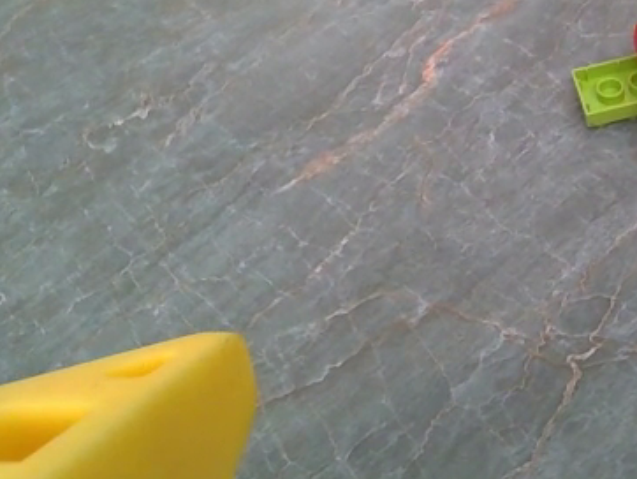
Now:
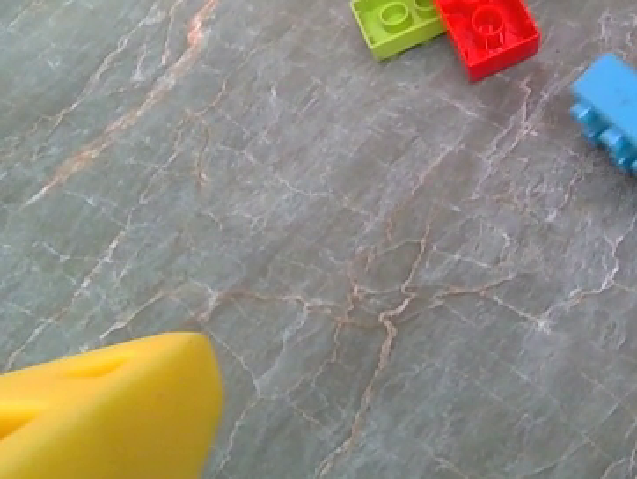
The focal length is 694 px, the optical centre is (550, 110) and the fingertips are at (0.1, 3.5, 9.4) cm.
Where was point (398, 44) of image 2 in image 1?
[610, 116]
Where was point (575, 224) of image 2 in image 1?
out of view
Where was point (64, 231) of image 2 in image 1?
[305, 221]
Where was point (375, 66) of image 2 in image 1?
[584, 130]
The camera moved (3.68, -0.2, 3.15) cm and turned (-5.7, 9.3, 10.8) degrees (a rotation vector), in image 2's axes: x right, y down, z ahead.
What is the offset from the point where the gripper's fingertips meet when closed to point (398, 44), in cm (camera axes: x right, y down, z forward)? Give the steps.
Match in image 1: (610, 116)
Lens distortion: small
With the camera's turn undone = (610, 116) rotated by (5.7, -9.3, -10.8) degrees = (491, 46)
Parallax in x = 491 - 398 = 93 px
Pixels from centre = 491 - 550 = -59 px
Depth = (focal length * move right - pixels from centre * move ahead) / parallax = (694 * 3.68 - (-59) * 3.15) / 93 = (2553.92 - (-185.85)) / 93 = 2739.77 / 93 = 29.5 cm
Right of the camera = (x - centre x) * depth / focal length = (398 - 550) * 29.5 / 694 = -6.5 cm
Down from the camera = (y - centre y) * depth / focal length = (44 - 110) * 29.5 / 694 = -2.8 cm
From the fingertips = (right, down, depth) - fingertips = (-6.5, -2.8, 29.5) - (0.1, 3.5, 9.4) = (-6.6, -6.3, 20.1) cm
Would closing now pinch that exact spot? no
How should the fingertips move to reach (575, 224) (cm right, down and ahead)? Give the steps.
Match in image 1: out of view, so can't triangulate
Depth by eye: about 24.8 cm
Right of the camera = (x - centre x) * depth / focal length = (575 - 550) * 24.8 / 694 = 0.9 cm
Down from the camera = (y - centre y) * depth / focal length = (224 - 110) * 24.8 / 694 = 4.1 cm
From the fingertips = (right, down, depth) - fingertips = (0.9, 4.1, 24.8) - (0.1, 3.5, 9.4) = (0.8, 0.6, 15.4) cm
Would closing now pinch that exact spot? no
